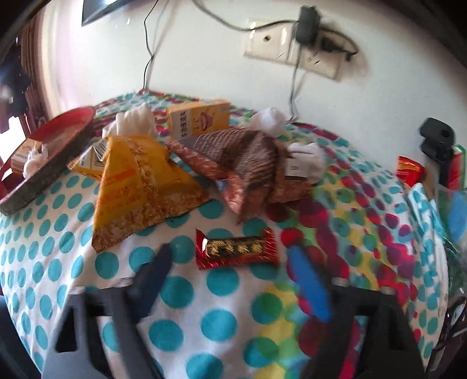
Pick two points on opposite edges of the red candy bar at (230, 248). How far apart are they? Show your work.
Real size ≈ 6.1 cm
Endpoints: (195, 250), (277, 247)
Apparent size = sqrt((277 - 195)^2 + (250 - 247)^2) = 82 px
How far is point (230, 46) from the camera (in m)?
0.254
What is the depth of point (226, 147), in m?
0.141
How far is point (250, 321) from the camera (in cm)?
10.1
